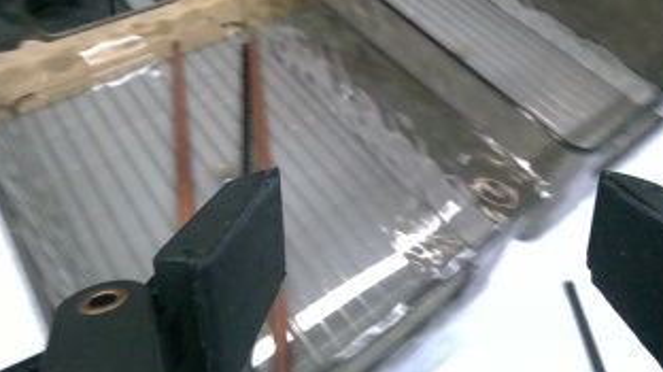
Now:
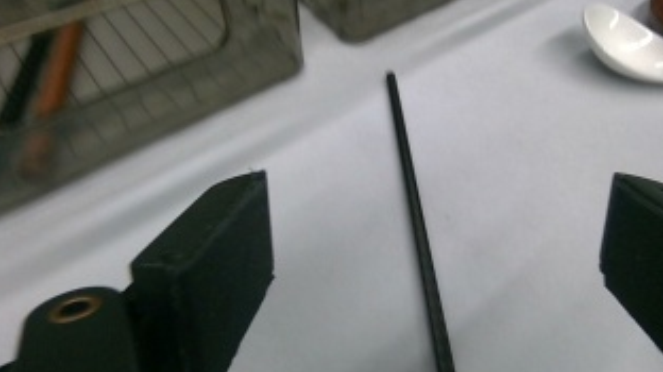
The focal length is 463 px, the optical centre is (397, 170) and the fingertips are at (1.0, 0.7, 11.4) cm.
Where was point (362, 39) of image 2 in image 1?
[537, 233]
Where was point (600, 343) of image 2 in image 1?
out of view
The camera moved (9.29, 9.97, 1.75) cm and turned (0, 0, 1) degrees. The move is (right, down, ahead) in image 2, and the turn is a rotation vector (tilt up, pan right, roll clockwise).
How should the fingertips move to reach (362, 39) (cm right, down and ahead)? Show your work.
In image 1: (537, 233)
Lens distortion: small
Without the rotation = (537, 233) rotated by (0, 0, -1) degrees = (538, 231)
Parallax in y = 231 - 39 = 192 px
Pixels from centre = 231 - 170 = 61 px
Depth = (focal length * move down - pixels from centre * move ahead) / parallax = (463 * 9.97 - 61 * 1.75) / 192 = (4616.11 - 106.75) / 192 = 4509.36 / 192 = 23.5 cm
Right of the camera = (x - centre x) * depth / focal length = (362 - 397) * 23.5 / 463 = -1.8 cm
Down from the camera = (y - centre y) * depth / focal length = (39 - 170) * 23.5 / 463 = -6.6 cm
From the fingertips = (right, down, depth) - fingertips = (-1.8, -6.6, 23.5) - (1.0, 0.7, 11.4) = (-2.8, -7.3, 12.1) cm
Would closing now pinch that exact spot? no
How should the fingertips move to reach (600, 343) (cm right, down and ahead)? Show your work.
In image 1: out of view, so can't triangulate
Depth by eye: about 15.2 cm
Right of the camera = (x - centre x) * depth / focal length = (600 - 397) * 15.2 / 463 = 6.7 cm
Down from the camera = (y - centre y) * depth / focal length = (343 - 170) * 15.2 / 463 = 5.7 cm
From the fingertips = (right, down, depth) - fingertips = (6.7, 5.7, 15.2) - (1.0, 0.7, 11.4) = (5.7, 5.0, 3.8) cm
Would closing now pinch that exact spot? no
